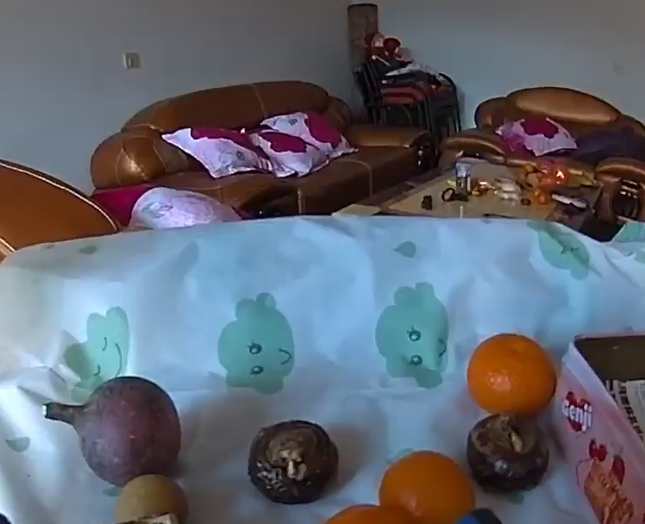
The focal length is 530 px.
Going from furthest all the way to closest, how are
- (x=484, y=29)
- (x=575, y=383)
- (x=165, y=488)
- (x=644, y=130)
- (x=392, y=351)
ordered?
(x=484, y=29)
(x=644, y=130)
(x=392, y=351)
(x=575, y=383)
(x=165, y=488)

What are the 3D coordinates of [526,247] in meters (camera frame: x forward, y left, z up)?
(0.324, -0.132, 0.013)

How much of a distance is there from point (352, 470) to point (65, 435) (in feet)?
0.469

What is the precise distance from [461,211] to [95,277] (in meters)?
1.589

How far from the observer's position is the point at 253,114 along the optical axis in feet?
9.980

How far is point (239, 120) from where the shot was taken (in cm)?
294.0

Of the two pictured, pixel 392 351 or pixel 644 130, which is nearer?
pixel 392 351

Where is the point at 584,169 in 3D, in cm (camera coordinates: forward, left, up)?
(297.5, -163.2, 63.2)

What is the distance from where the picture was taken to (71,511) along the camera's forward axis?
0.620ft

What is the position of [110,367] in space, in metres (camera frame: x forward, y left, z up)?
(0.291, 0.125, -0.061)

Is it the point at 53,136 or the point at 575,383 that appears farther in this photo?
the point at 53,136

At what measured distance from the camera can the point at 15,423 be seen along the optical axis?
9.14 inches

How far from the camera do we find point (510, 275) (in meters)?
0.313

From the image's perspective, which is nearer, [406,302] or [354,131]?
[406,302]

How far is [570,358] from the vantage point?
227 mm

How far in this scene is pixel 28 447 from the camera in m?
0.220

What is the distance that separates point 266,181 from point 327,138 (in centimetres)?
100.0

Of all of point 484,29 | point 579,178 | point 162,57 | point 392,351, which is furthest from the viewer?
point 484,29

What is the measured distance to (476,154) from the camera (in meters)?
3.440

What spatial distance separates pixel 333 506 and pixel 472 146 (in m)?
3.524

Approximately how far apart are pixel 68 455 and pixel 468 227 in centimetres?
27.2

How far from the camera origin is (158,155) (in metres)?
2.397

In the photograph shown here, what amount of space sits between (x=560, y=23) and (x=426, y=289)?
4329 millimetres
